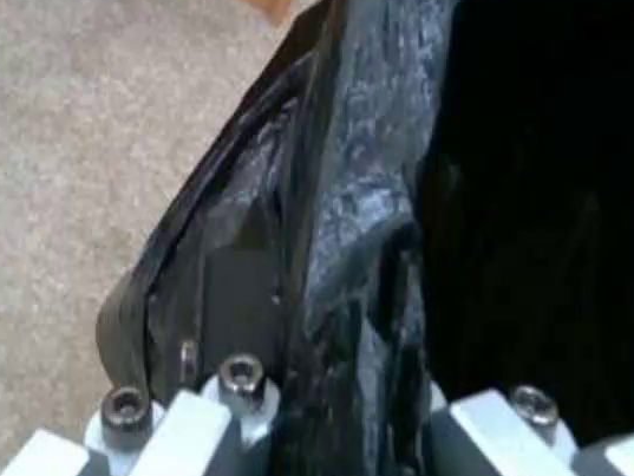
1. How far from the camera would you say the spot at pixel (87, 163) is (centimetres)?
48.0
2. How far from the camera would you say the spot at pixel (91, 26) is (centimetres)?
57.0
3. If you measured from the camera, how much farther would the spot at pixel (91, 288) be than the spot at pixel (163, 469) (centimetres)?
34.5
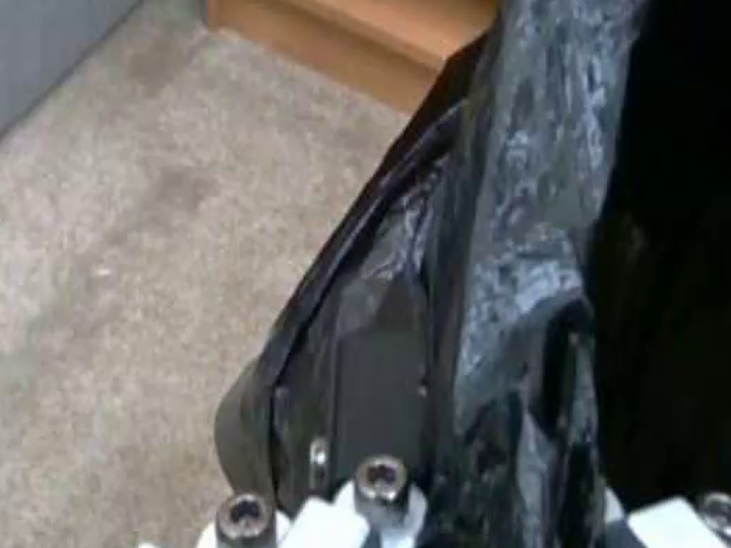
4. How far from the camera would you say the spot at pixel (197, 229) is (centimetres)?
58.5
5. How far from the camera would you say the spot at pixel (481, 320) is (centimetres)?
9.1
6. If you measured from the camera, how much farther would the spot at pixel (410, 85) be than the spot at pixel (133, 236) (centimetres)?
16.7
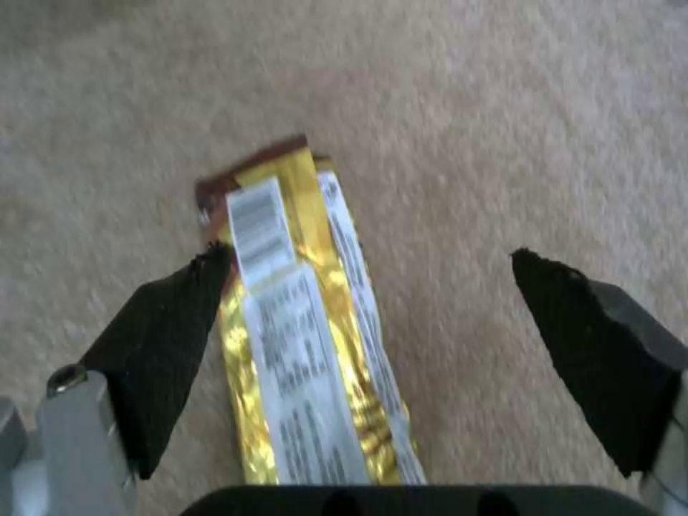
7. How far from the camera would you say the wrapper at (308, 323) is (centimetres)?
15.4
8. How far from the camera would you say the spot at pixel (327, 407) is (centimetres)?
14.3
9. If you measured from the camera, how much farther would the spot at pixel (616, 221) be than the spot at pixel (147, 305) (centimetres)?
13.0
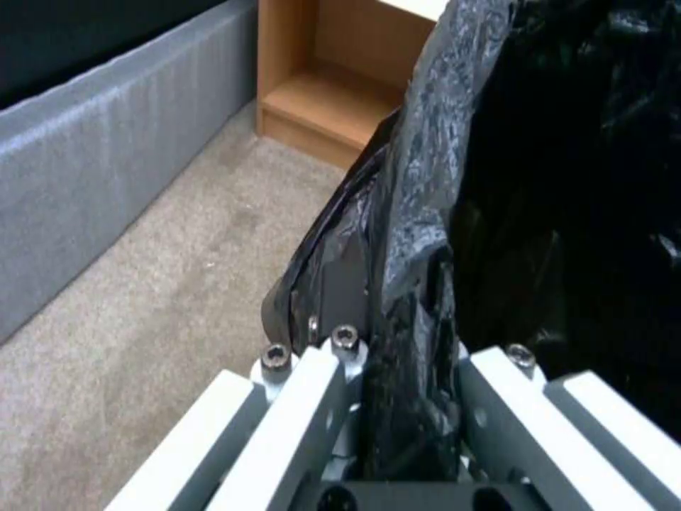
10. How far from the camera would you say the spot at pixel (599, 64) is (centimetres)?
16.3
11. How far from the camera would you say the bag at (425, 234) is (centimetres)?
9.1
